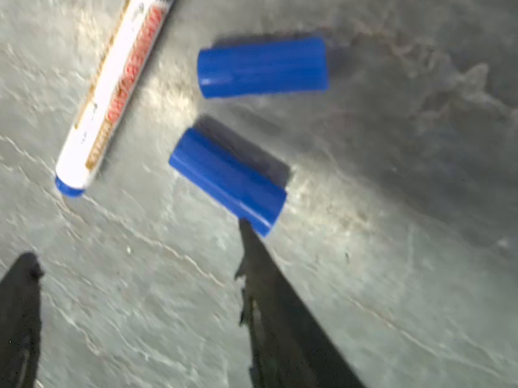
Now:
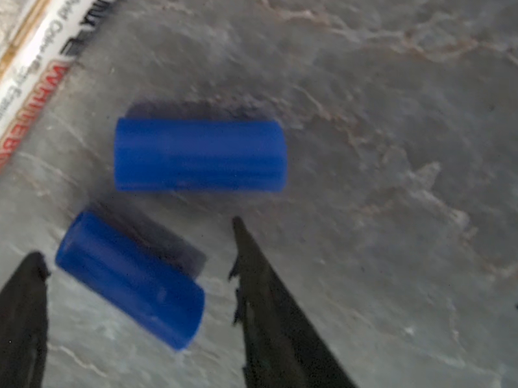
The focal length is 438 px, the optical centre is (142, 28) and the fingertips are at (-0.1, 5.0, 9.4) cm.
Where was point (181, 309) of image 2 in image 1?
[263, 199]
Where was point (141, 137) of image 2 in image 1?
[215, 58]
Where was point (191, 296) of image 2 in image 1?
[273, 191]
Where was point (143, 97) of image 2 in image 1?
[221, 34]
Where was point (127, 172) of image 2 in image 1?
[209, 88]
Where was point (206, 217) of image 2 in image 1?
[283, 131]
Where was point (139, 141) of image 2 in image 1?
[214, 61]
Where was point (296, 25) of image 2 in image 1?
out of view
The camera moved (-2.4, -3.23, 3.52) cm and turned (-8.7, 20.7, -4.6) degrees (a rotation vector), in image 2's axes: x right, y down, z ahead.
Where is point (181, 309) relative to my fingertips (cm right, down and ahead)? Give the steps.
Same point in image 1: (263, 199)
Lens distortion: small
Corrected for the turn = (263, 199) rotated by (8.7, -20.7, 4.6) degrees = (89, 124)
Disparity in y = 124 − 309 = -185 px
Pixels from centre = 124 − 28 = 96 px
Depth = (focal length × move down − pixels from centre × move ahead) / disparity = (438 × (-3.23) − 96 × 3.52) / (-185) = (-1414.74 − 337.92) / (-185) = -1752.66 / (-185) = 9.5 cm
Right of the camera ≈ 0.8 cm
Down from the camera ≈ 5.7 cm
From the fingertips = (right, down, depth) − fingertips = (0.8, 5.7, 9.5) − (-0.1, 5.0, 9.4) = (0.9, 0.7, 0.1) cm
Would the fingertips close on that exact spot? yes
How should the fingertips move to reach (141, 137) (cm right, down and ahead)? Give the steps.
Same point in image 1: (215, 58)
Lens distortion: small
Corrected for the turn = (215, 58) rotated by (8.7, -20.7, 4.6) degrees = (55, -10)
Disparity in y = -10 − 137 = -147 px
Pixels from centre = -10 − 28 = -38 px
Depth = (focal length × move down − pixels from centre × move ahead) / disparity = (438 × (-3.23) − (-38) × 3.52) / (-147) = (-1414.74 − (-133.76)) / (-147) = -1280.98 / (-147) = 8.7 cm
Right of the camera ≈ 0.0 cm
Down from the camera ≈ 2.0 cm
From the fingertips = (right, down, depth) − fingertips = (0.0, 2.0, 8.7) − (-0.1, 5.0, 9.4) = (0.1, -3.0, -0.7) cm
Would the fingertips close on that exact spot? no
